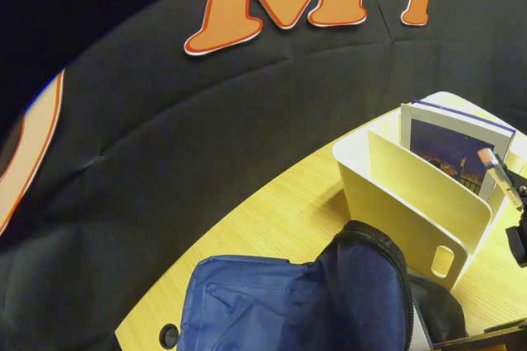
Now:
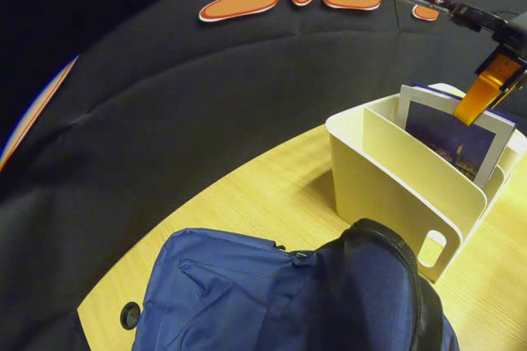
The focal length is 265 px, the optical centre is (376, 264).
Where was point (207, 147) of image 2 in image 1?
[223, 175]
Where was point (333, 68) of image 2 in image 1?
[333, 87]
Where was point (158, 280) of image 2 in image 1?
[191, 303]
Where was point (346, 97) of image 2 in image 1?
[351, 113]
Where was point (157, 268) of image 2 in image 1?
[189, 293]
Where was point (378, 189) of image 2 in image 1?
[388, 208]
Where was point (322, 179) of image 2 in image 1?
[337, 198]
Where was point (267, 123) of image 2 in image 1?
[278, 147]
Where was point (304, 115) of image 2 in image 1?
[311, 136]
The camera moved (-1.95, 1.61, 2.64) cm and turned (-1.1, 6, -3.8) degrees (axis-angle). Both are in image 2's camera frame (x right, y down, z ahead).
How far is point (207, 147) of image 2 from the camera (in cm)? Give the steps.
Same point in image 1: (223, 175)
Lens distortion: too large to triangulate
Depth: about 35.8 cm
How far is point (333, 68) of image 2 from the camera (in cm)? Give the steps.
Same point in image 1: (333, 87)
Lens distortion: too large to triangulate
Depth: about 42.6 cm
